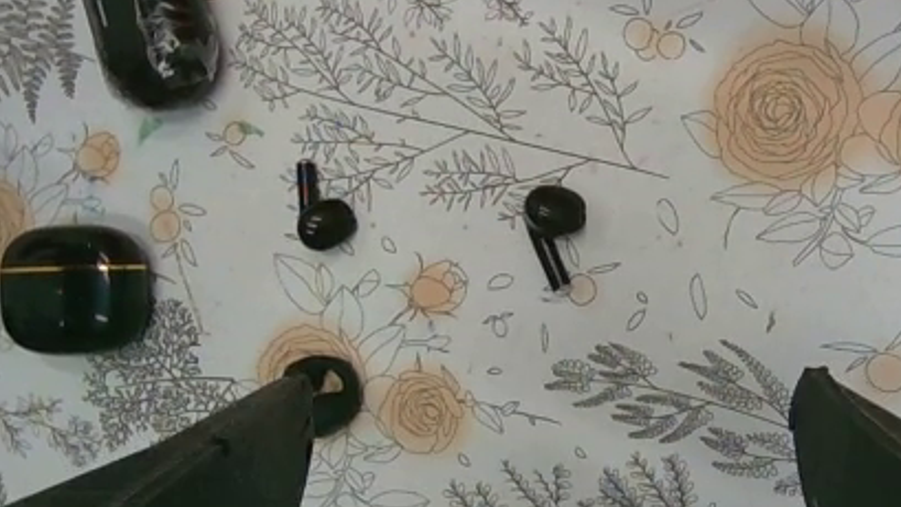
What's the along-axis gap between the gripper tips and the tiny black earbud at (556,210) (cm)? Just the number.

9.7

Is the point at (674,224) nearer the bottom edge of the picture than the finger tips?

no

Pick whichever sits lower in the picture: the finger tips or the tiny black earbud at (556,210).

the finger tips

